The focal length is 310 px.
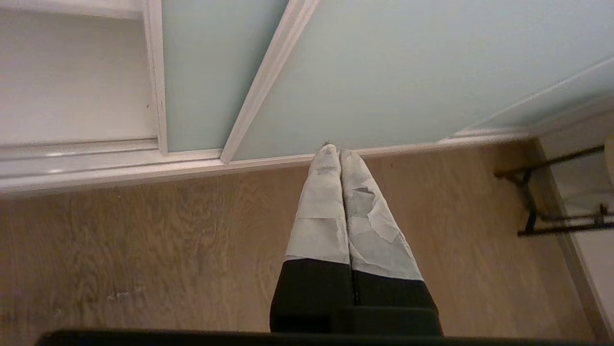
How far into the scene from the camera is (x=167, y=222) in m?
0.899

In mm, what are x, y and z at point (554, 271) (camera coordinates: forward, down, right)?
(1553, 494, 1250)

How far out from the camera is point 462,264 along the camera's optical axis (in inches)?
51.93

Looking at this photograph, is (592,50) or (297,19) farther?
(592,50)

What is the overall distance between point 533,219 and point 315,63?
1.556 meters

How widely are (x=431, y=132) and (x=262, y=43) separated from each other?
3.086ft

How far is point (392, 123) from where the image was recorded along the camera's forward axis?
3.165 feet

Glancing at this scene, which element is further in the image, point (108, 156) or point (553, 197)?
point (553, 197)

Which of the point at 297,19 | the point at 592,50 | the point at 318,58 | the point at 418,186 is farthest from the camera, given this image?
the point at 418,186

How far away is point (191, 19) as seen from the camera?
39.2cm

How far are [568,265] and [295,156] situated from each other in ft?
5.304

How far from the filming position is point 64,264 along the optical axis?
771 millimetres

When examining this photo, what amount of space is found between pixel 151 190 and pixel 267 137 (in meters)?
0.393

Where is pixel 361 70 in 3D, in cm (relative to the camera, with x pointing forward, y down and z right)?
(59.6, -19.9, 10.2)

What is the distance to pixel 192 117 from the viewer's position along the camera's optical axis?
67.0 centimetres

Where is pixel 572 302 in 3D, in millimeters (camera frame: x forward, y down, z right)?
(1525, 644, 1314)

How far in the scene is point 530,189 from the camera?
1645mm

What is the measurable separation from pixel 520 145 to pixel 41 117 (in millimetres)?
2160

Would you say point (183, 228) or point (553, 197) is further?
point (553, 197)

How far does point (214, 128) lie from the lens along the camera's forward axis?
763mm

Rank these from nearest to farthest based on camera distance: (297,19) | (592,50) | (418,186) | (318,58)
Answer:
(297,19) < (318,58) < (592,50) < (418,186)

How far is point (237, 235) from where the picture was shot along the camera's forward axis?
97.3 cm

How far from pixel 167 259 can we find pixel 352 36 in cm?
76.4
